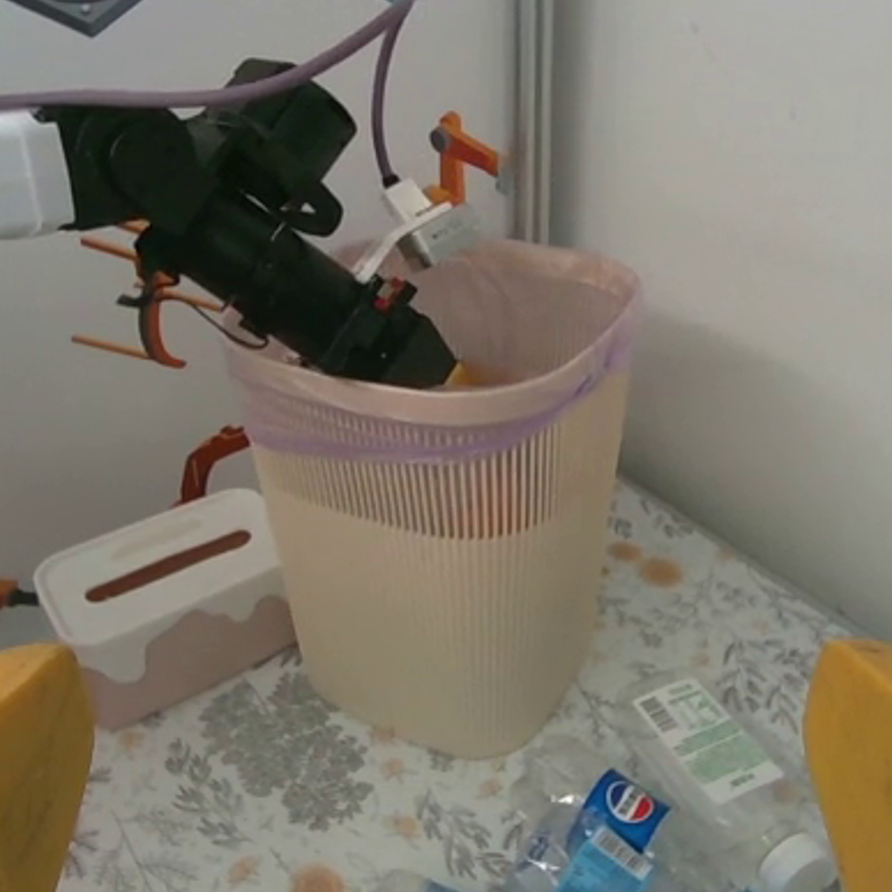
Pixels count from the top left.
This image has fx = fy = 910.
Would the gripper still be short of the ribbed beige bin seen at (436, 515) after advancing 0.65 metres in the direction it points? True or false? false
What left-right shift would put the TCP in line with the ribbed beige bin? left: 0.004 metres
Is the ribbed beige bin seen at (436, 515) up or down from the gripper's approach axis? down
